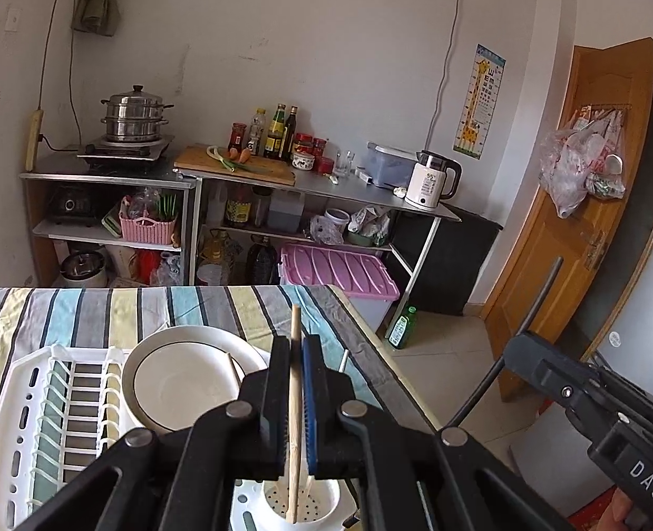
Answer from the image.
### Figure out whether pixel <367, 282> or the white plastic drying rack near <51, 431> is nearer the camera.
The white plastic drying rack near <51, 431>

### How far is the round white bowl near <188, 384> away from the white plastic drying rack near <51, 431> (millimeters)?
Around 177 millimeters

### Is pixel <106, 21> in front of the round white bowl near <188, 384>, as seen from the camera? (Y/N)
N

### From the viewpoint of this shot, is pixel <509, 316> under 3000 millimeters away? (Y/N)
Y

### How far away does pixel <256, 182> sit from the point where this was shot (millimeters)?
Around 1063 millimeters

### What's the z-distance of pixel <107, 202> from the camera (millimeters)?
Around 1073 millimeters

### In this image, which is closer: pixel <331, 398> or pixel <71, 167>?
Pixel <331, 398>

